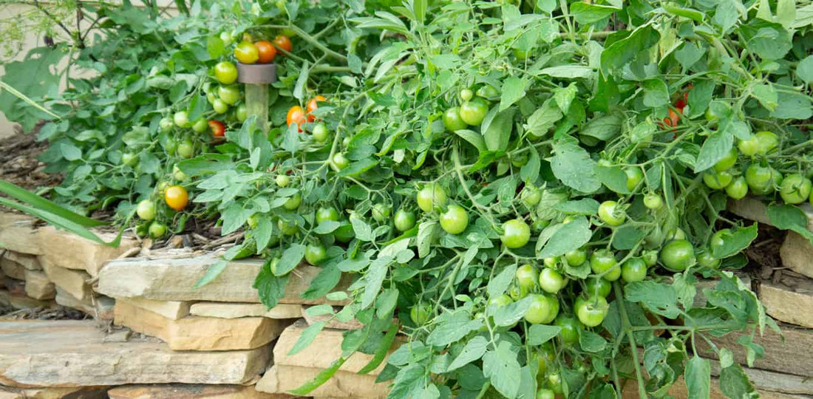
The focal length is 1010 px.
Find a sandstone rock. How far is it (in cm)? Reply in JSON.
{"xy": [189, 272], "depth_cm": 149.6}
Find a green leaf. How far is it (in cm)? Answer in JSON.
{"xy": [653, 298], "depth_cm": 118.1}
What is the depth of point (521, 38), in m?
1.210
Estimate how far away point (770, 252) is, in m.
1.385
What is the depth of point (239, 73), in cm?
158.1
